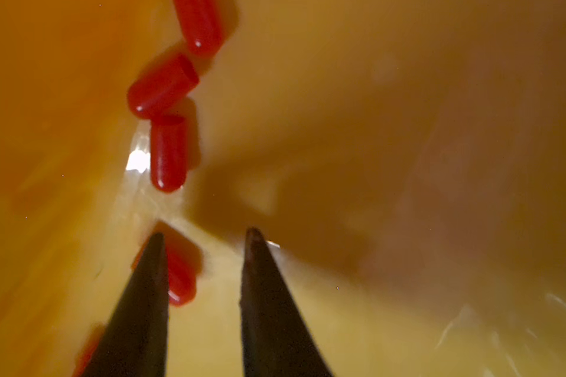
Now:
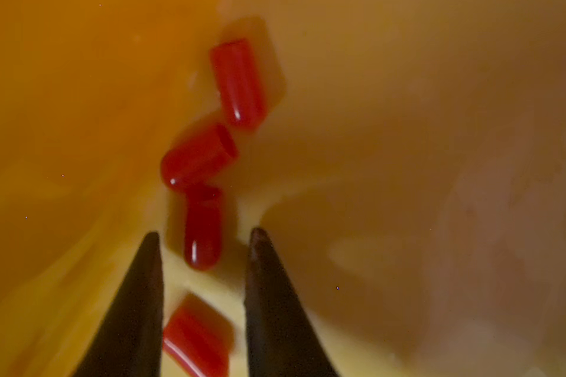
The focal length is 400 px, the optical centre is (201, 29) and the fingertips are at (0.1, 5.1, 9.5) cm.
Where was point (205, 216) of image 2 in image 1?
[170, 140]
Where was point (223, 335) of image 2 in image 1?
[190, 259]
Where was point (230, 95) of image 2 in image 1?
[190, 26]
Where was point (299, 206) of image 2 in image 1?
[257, 131]
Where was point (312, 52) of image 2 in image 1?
out of view
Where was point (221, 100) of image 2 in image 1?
[182, 29]
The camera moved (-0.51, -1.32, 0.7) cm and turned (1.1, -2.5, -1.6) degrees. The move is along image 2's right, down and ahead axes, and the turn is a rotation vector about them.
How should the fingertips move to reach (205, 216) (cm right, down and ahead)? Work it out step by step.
Same point in image 1: (170, 140)
Lens distortion: small
Corrected for the turn = (170, 140) rotated by (-1.1, 2.5, 1.6) degrees = (184, 147)
Disparity in y = 147 - 216 = -69 px
Pixels from centre = 147 - 29 = 118 px
Depth = (focal length * move down - pixels from centre * move ahead) / disparity = (400 * (-1.32) - 118 * 0.7) / (-69) = (-528 - 82.6) / (-69) = -610.6 / (-69) = 8.8 cm
Right of the camera: about 0.1 cm
Down from the camera: about 3.9 cm
Offset = (right, down, depth) - fingertips = (0.1, 3.9, 8.8) - (0.1, 5.1, 9.5) = (0.0, -1.2, -0.7) cm
Between the fingers? maybe
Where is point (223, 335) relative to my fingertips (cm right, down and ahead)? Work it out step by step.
Same point in image 1: (190, 259)
Lens distortion: small
Corrected for the turn = (190, 259) rotated by (-1.1, 2.5, 1.6) degrees = (201, 269)
Disparity in y = 269 - 335 = -66 px
Pixels from centre = 269 - 29 = 240 px
Depth = (focal length * move down - pixels from centre * move ahead) / disparity = (400 * (-1.32) - 240 * 0.7) / (-66) = (-528 - 168) / (-66) = -696 / (-66) = 10.5 cm
Right of the camera: about 0.6 cm
Down from the camera: about 7.5 cm
Offset = (right, down, depth) - fingertips = (0.6, 7.5, 10.5) - (0.1, 5.1, 9.5) = (0.5, 2.4, 1.0) cm
Between the fingers? no
